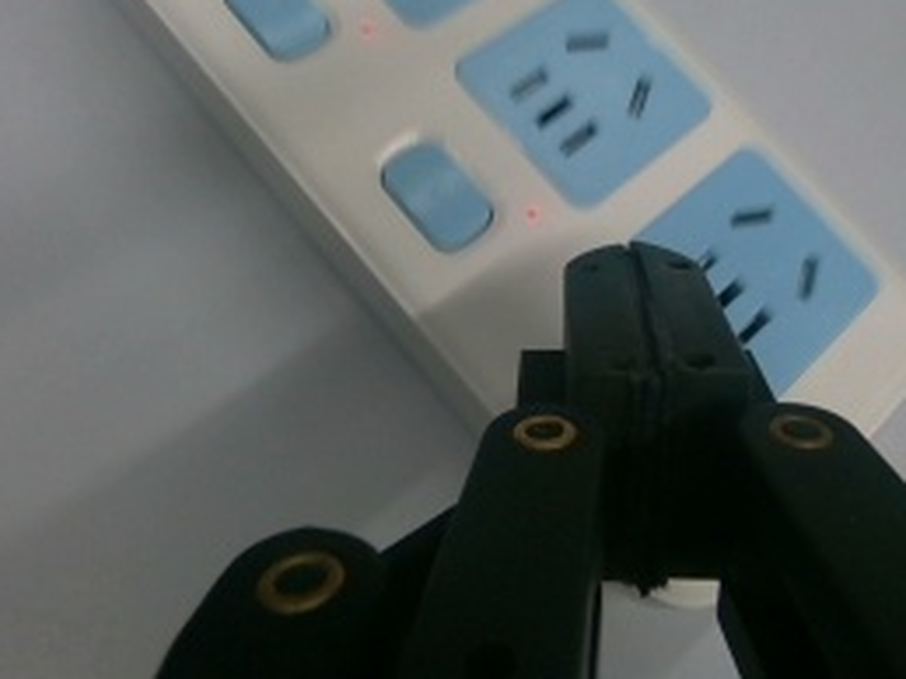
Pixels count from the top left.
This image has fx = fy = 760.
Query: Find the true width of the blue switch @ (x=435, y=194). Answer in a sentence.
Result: Width-wise, the blue switch @ (x=435, y=194) comes in at 0.011 meters.
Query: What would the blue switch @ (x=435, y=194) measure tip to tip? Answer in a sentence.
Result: The physical length of the blue switch @ (x=435, y=194) comes to roughly 0.018 meters.
